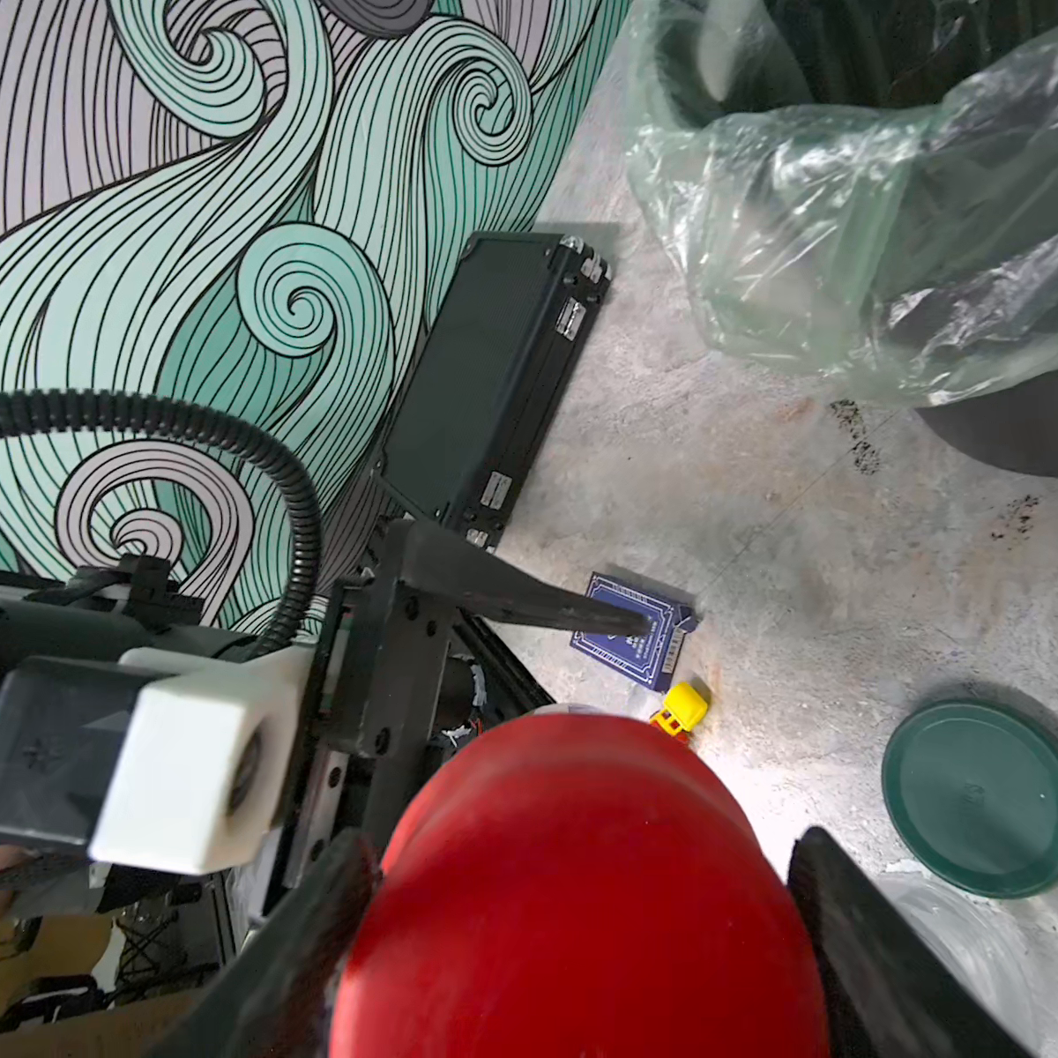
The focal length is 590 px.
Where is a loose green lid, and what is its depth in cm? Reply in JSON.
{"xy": [983, 796], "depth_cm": 27.9}
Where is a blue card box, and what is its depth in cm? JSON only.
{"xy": [654, 655], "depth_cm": 41.6}
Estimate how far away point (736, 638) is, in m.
0.398
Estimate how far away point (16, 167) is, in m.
0.479
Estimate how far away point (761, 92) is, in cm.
22.7
